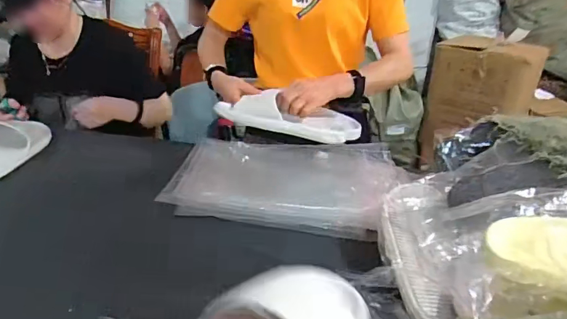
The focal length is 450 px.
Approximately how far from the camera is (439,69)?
1.936 meters

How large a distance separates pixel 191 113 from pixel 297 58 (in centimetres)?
79.3

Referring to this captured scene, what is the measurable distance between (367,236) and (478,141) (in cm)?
29.0

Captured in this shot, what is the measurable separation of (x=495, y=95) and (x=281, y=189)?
123.4 cm

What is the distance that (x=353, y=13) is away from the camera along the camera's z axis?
98.2 centimetres

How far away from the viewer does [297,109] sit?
90.5 cm

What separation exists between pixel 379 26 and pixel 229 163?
45.5 cm

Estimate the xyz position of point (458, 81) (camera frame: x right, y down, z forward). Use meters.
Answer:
(0.730, -0.324, 1.872)

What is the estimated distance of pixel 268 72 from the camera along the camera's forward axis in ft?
3.475

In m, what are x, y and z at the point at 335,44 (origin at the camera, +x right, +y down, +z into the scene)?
(0.113, -0.252, 0.985)

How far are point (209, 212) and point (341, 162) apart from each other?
0.345 meters

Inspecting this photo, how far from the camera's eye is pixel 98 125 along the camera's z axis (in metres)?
1.233

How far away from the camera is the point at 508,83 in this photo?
68.36 inches

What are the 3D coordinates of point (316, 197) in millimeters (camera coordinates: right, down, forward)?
(67, 77, 901)

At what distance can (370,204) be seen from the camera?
86.2cm

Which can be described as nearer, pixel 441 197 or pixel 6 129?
pixel 441 197

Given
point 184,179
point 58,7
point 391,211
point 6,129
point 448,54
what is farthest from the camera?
point 448,54

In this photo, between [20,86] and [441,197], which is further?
[20,86]

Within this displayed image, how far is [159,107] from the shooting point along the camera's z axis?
54.04 inches

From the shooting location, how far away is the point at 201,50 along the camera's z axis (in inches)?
45.93

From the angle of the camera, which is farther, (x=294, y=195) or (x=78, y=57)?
(x=78, y=57)

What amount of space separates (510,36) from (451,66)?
0.985 ft

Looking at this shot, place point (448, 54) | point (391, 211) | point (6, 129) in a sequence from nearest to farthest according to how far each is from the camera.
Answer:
point (391, 211) < point (6, 129) < point (448, 54)
